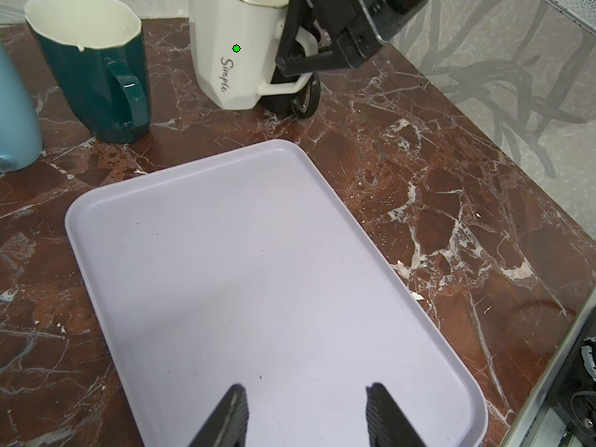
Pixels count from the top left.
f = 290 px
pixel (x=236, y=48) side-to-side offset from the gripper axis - Left by 0.06 meters
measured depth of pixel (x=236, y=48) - 0.26 meters
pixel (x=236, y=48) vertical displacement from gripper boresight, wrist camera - Up by 0.11 meters
